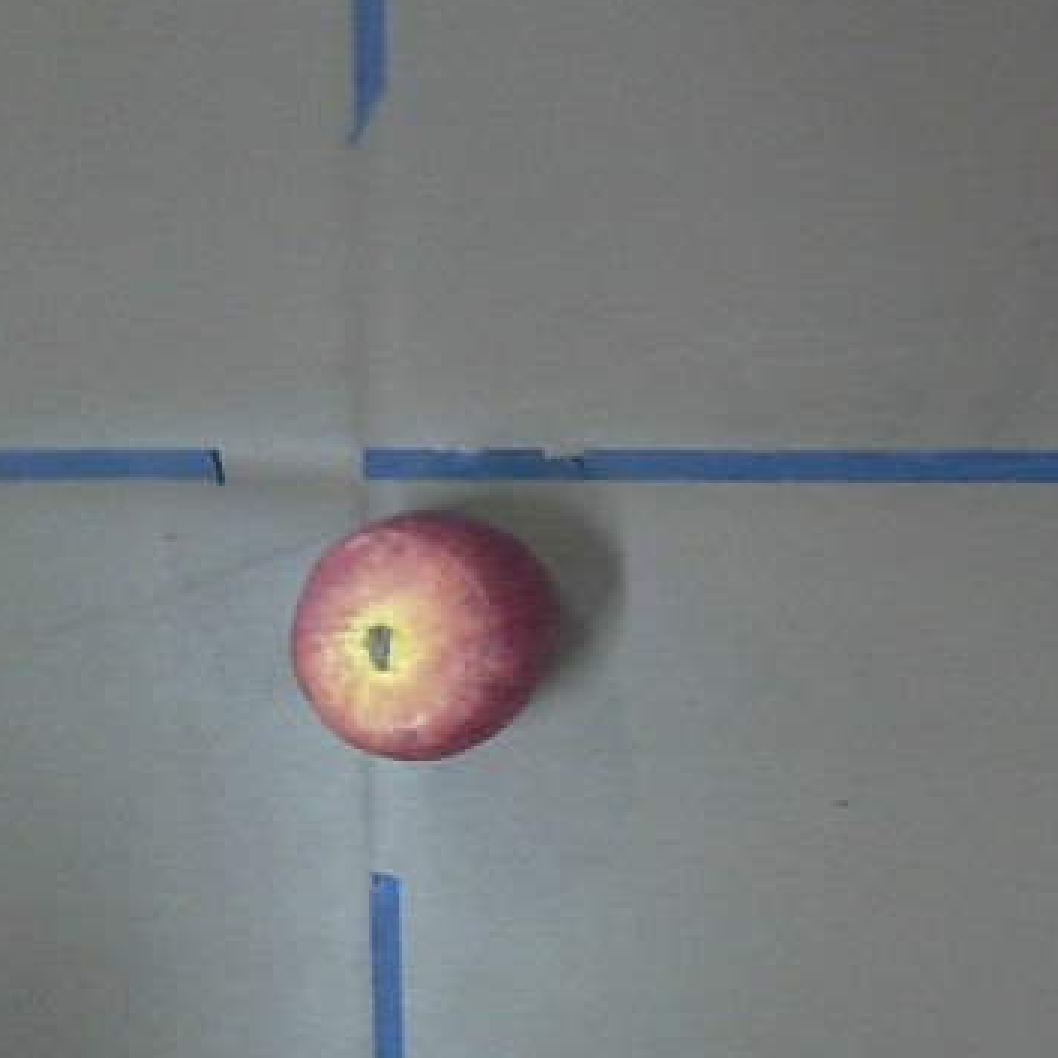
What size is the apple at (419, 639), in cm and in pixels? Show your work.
Physical size ≈ 7.2 cm
Edges: (366, 748), (478, 523)
Size in the image = sqrt((478 - 366)^2 + (748 - 523)^2) = 251 px
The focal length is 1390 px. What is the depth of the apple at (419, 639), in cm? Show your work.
Distance = focal length * physical size / size in the image = 1390 * 7.2 / 251 = 39.9 cm
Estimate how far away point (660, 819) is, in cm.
45.4
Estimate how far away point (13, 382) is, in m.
0.448
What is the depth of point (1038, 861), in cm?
44.9
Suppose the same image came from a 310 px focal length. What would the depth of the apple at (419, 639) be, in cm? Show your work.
Distance = focal length * physical size / size in the image = 310 * 7.2 / 251 = 8.9 cm
